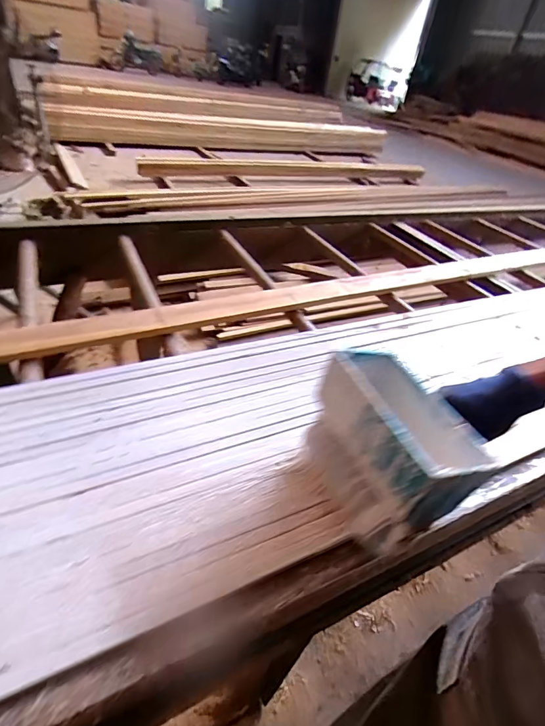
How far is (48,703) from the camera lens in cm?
31.4

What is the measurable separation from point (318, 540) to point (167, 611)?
170 millimetres

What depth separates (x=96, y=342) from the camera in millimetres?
699

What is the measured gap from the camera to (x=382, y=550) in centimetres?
44.9

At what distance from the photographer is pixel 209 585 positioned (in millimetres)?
386

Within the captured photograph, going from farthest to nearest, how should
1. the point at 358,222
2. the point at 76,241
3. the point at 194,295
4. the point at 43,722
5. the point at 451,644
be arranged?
the point at 194,295, the point at 358,222, the point at 76,241, the point at 451,644, the point at 43,722

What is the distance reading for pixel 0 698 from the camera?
0.309m

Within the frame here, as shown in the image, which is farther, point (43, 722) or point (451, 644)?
point (451, 644)

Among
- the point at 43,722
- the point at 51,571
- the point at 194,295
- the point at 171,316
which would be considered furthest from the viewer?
the point at 194,295

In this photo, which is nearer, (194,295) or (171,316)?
(171,316)

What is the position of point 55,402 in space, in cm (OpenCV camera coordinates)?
(-30.4, 5.5, 54.3)

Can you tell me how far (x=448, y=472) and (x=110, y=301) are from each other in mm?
2375

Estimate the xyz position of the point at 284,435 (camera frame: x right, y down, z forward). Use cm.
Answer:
(1.7, 10.3, 55.2)

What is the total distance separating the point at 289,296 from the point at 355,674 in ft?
3.442

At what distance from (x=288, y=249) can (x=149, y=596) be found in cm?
114.1

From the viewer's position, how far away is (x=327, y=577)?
1.373 ft

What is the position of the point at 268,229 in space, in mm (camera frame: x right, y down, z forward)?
(-12, -446, 1295)

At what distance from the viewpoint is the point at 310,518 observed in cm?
45.6

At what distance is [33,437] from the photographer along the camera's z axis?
0.499m

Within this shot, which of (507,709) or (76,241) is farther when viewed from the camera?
(76,241)

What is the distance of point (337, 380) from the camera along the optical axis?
0.449 meters

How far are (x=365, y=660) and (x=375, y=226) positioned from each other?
141.6 cm

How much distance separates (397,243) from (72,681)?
152.8cm
